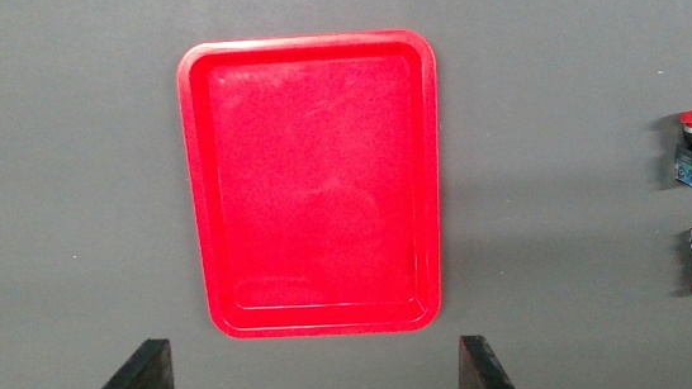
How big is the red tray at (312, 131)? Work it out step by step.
Real size ≈ 33.2 cm
Edges: (304, 37), (322, 333)
Apparent size = sqrt((322 - 304)^2 + (333 - 37)^2) = 297 px
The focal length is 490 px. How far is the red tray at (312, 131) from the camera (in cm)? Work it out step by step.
Depth = focal length * real size / apparent size = 490 * 33.2 / 297 = 54.8 cm
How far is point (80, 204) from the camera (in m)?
0.57
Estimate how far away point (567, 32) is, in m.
0.51
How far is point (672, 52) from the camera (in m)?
0.52
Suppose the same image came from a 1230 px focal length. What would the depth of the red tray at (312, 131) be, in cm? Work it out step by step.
Depth = focal length * real size / apparent size = 1230 * 33.2 / 297 = 137.5 cm
